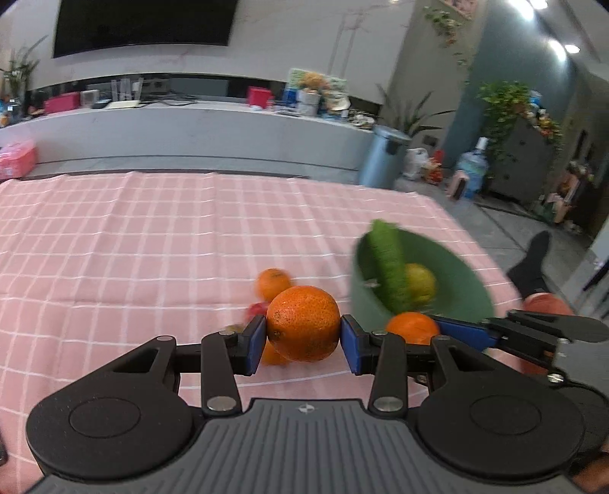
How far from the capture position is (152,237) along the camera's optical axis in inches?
14.03

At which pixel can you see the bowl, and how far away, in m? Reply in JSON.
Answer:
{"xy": [453, 281], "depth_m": 0.358}

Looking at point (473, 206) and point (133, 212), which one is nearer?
point (133, 212)

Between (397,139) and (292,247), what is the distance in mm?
1312

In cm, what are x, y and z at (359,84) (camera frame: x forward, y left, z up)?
(172.0, -37.5, 120.4)

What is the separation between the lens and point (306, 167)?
1.76 m

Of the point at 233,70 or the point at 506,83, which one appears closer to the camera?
the point at 233,70

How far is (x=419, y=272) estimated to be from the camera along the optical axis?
333mm

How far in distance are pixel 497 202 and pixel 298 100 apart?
2.28 metres

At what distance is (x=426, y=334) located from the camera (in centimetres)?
16.0

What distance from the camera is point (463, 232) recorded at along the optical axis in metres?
0.61

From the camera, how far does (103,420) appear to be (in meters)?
0.05

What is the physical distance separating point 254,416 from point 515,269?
2.150 ft

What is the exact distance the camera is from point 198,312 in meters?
0.29

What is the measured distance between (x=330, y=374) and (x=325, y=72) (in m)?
1.90

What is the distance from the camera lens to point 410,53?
1610 mm

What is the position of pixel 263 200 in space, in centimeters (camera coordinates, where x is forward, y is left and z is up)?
(49.8, 7.7, 9.7)

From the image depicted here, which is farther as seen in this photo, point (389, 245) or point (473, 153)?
point (473, 153)
